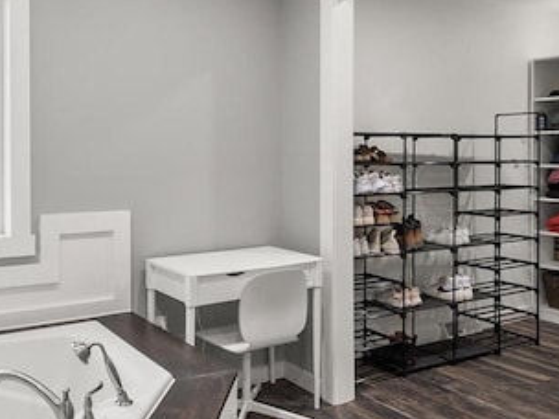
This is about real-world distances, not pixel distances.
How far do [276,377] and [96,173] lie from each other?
1.56m

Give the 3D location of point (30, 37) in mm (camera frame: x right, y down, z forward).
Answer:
(-1084, -749, 2489)

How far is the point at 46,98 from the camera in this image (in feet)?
8.43

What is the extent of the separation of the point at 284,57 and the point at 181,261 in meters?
1.30

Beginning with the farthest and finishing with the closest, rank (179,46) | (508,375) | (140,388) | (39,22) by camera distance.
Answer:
1. (508,375)
2. (179,46)
3. (39,22)
4. (140,388)

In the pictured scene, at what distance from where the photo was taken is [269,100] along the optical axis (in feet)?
11.2

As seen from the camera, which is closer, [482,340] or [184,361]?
[184,361]

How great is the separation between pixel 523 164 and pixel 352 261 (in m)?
2.17

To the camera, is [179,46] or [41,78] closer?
[41,78]

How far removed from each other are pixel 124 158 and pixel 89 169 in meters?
0.19

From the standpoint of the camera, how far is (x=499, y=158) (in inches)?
187

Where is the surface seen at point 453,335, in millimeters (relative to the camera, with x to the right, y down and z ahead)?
(1033, 759, 4148)

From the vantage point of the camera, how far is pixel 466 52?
4.52 meters

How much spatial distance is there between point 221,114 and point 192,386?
1577 millimetres

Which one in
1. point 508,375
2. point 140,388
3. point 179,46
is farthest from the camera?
point 508,375

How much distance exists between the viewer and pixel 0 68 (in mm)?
2561

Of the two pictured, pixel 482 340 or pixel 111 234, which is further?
pixel 482 340

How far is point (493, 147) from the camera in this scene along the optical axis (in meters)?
4.83

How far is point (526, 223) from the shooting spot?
5094mm

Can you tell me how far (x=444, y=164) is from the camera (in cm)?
400

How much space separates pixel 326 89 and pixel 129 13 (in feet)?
3.45

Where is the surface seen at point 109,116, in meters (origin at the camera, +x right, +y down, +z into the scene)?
(-0.80, -0.44, 2.78)

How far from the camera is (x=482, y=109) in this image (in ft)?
15.4
